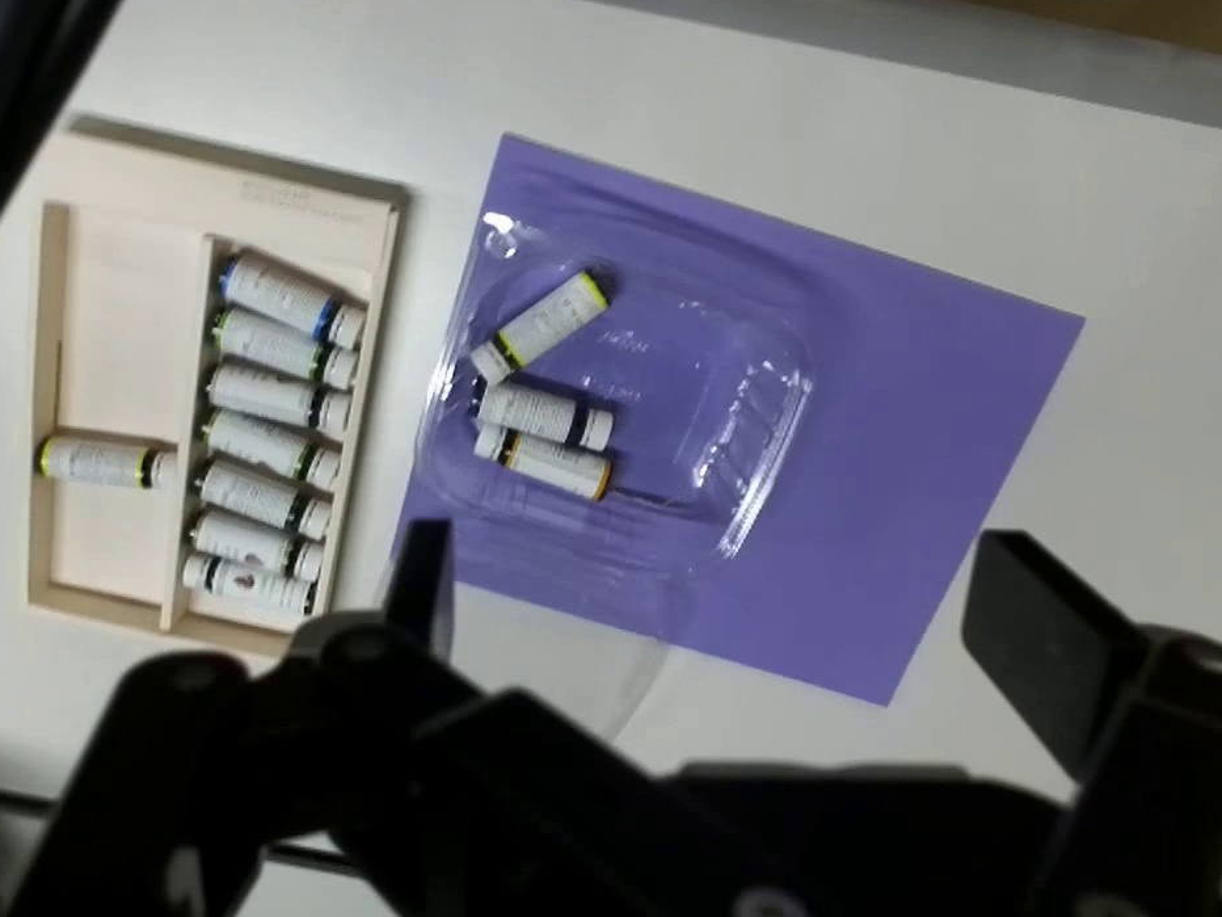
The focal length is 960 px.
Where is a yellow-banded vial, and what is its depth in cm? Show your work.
Position in the image: (74, 459)
Opposite edges: (35, 455), (174, 469)
Apparent size = √((174 − 35)² + (469 − 455)²) = 140 px
Actual size ≈ 7.8 cm
Distance from the camera = focal length × actual size / apparent size = 960 × 7.8 / 140 = 53.5 cm
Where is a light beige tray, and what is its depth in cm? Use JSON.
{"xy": [155, 200], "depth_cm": 49.1}
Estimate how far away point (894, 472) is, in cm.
55.8
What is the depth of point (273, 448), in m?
0.54
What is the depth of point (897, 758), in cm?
62.9
